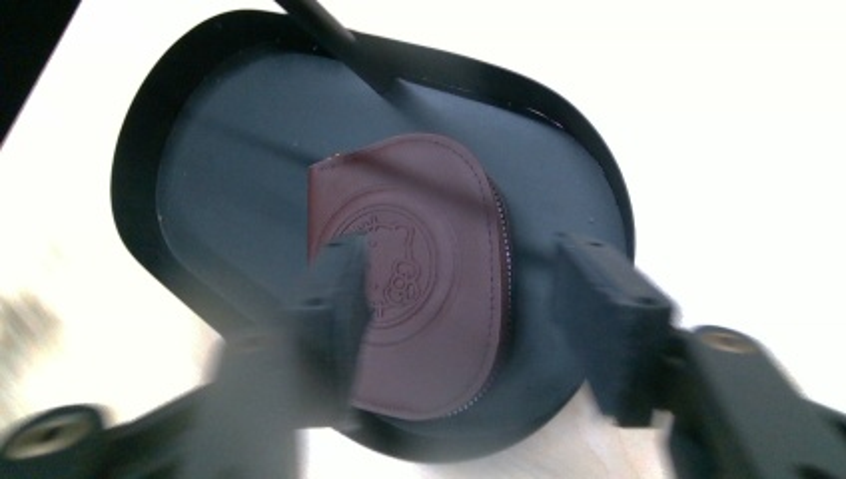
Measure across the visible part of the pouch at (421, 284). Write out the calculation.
Real size ~ 10.4 cm
Edges: (377, 144), (460, 407)
Size in pixels = sqrt((460 - 377)**2 + (407 - 144)**2) = 276 px
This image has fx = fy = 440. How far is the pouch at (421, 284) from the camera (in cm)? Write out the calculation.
Distance from the camera = focal length * real size / size in pixels = 440 * 10.4 / 276 = 16.6 cm
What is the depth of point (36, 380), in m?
0.295
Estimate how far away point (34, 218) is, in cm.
34.0
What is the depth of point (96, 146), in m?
0.322
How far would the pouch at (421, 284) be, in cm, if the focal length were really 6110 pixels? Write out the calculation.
Distance from the camera = focal length * real size / size in pixels = 6110 * 10.4 / 276 = 230.2 cm
